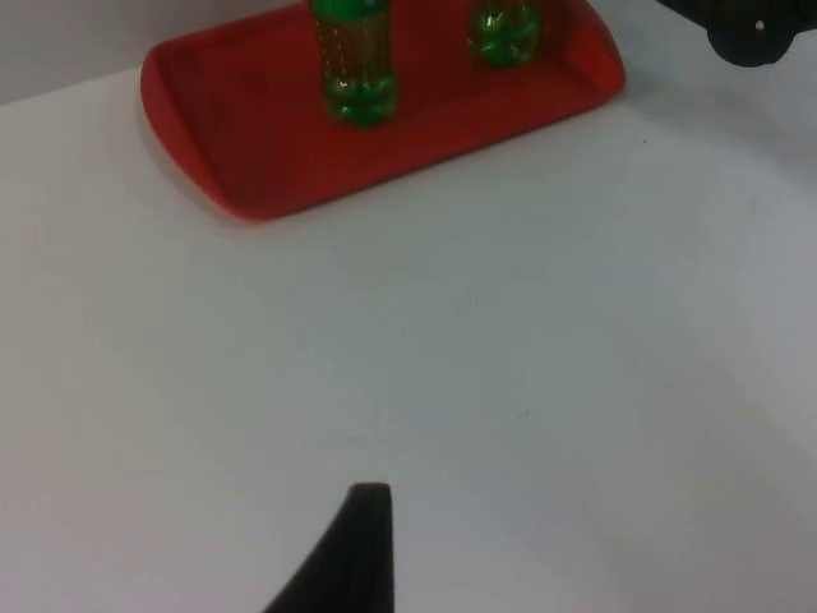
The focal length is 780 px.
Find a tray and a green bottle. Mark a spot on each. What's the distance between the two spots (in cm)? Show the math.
Tray: pixel (231, 95), depth ≈ 66.6 cm
Green bottle: pixel (352, 26), depth ≈ 56.3 cm
Offset in the image plane ≈ 11.2 cm
Depth offset = 66.6 - 56.3 = 10.3 cm
Total distance = √(offset in the image plane² + depth offset²) = √(11.2² + 10.3²) = 15.2 cm
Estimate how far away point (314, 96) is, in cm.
66.3
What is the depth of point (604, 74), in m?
0.66
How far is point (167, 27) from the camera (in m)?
0.69
